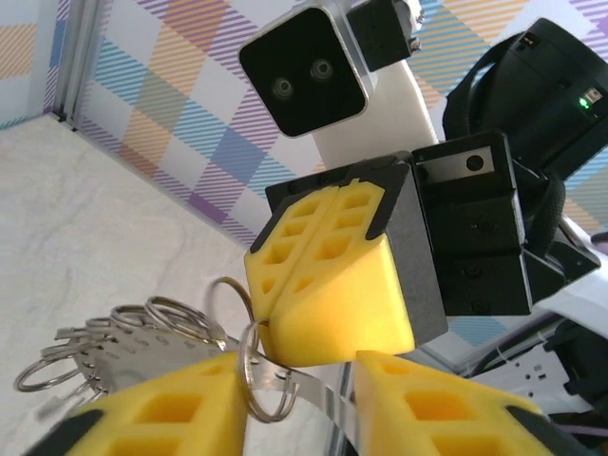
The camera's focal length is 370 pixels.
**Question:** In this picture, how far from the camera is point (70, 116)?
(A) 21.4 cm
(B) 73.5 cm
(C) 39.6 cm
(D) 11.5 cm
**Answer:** B

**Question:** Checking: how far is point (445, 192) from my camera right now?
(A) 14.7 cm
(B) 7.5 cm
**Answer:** A

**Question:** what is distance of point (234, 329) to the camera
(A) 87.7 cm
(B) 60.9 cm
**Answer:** B

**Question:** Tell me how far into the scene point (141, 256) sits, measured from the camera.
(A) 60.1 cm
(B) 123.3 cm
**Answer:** A

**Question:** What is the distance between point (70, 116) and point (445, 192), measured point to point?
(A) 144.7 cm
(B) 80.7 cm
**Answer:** B

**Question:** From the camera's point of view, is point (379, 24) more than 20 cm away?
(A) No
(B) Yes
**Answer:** A

